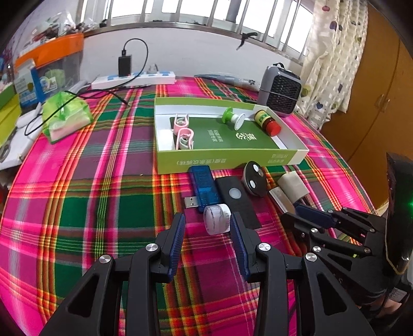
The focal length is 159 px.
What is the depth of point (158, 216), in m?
0.147
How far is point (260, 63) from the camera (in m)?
0.604
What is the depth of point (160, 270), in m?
0.066
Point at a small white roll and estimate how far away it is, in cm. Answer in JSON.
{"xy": [217, 218], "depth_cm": 13.1}
